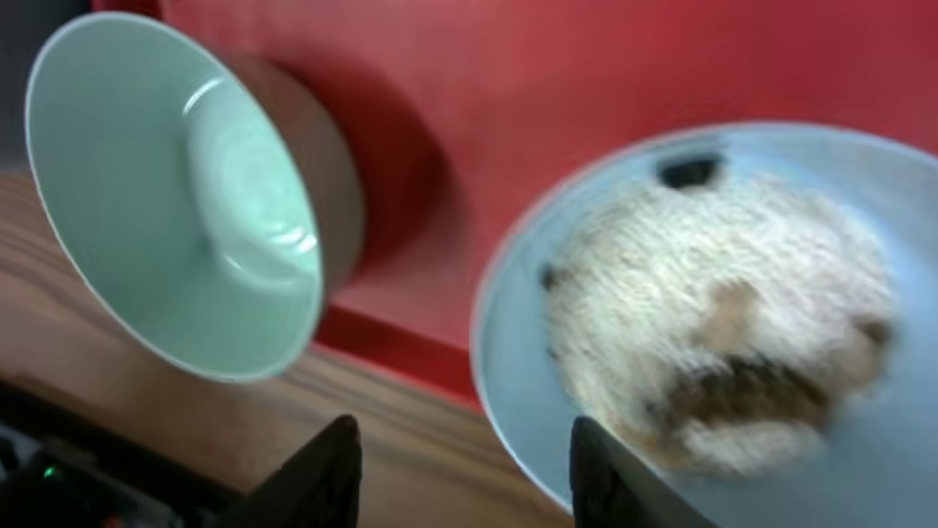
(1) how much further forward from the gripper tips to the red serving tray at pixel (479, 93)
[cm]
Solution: 9
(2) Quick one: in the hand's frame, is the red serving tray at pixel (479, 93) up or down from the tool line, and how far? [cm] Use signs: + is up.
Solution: 6
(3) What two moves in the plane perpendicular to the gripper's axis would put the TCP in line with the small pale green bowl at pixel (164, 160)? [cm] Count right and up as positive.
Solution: [-12, 3]
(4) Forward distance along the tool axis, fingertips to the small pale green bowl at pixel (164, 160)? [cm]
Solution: 12
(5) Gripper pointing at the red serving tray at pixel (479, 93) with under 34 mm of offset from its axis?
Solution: No
